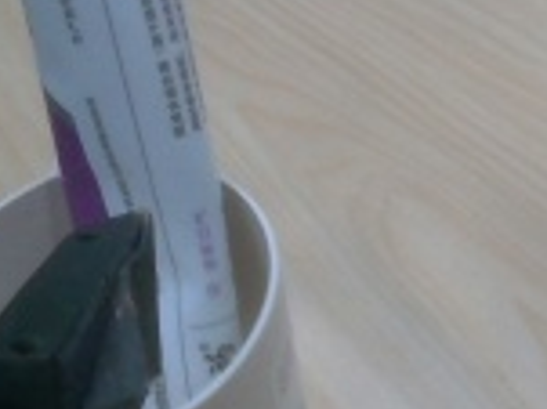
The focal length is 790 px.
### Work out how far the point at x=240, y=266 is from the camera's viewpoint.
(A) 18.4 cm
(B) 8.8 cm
A

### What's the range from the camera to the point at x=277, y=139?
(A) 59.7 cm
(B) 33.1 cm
B

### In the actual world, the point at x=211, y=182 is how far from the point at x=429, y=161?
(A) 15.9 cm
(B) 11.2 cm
A

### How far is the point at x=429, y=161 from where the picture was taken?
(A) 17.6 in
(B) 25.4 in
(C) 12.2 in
C

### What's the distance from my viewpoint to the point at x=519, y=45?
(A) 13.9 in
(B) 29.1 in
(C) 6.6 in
A

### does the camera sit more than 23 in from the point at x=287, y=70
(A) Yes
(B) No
B

